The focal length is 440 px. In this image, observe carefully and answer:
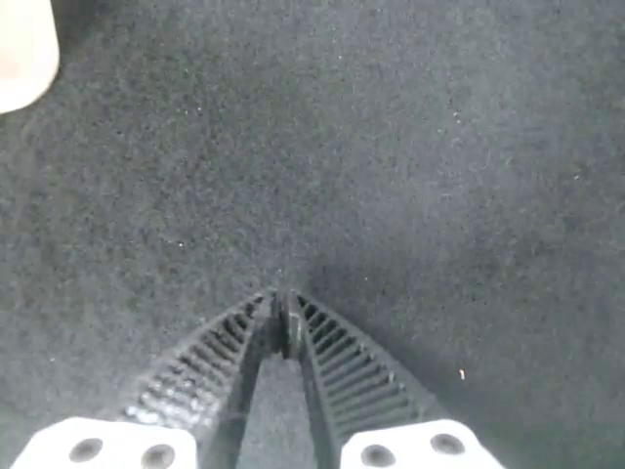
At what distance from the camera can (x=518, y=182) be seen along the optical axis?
0.147m

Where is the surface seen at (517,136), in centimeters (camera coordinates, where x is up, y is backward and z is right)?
(3.1, -14.8, 7.0)

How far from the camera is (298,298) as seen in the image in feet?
0.409

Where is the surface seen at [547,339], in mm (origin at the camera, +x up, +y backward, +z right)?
(-35, -143, 77)

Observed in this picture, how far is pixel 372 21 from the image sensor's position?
15.3 cm

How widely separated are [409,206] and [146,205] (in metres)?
0.087

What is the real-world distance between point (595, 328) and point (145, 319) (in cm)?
14.3

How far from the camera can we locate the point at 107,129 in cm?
15.9

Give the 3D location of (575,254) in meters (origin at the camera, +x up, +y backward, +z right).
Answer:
(-0.008, -0.144, 0.087)

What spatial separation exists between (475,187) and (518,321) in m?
0.046

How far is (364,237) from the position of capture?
0.149 m

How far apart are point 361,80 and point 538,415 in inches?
4.88

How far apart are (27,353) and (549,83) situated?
19.2cm

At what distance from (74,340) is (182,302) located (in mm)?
37

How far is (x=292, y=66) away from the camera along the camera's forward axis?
155 mm

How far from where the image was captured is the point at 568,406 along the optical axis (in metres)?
0.141

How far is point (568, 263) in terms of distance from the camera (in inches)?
5.67

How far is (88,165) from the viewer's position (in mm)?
159
